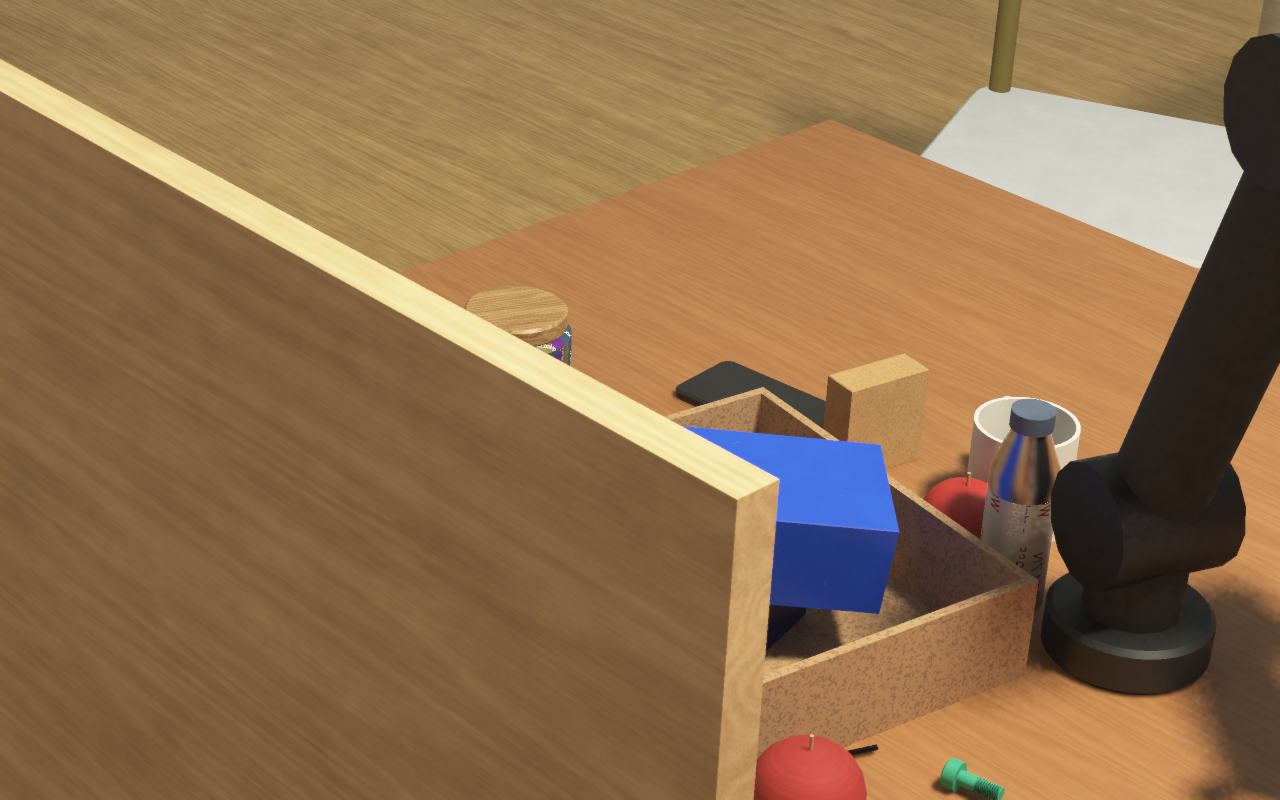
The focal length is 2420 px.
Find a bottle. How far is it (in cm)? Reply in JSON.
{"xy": [1023, 491], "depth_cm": 161.8}
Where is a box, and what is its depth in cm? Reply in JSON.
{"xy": [880, 406], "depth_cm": 179.9}
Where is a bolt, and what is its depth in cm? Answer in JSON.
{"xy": [967, 780], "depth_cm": 148.2}
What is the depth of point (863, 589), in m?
1.563
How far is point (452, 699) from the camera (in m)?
0.946
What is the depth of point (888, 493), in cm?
157.1
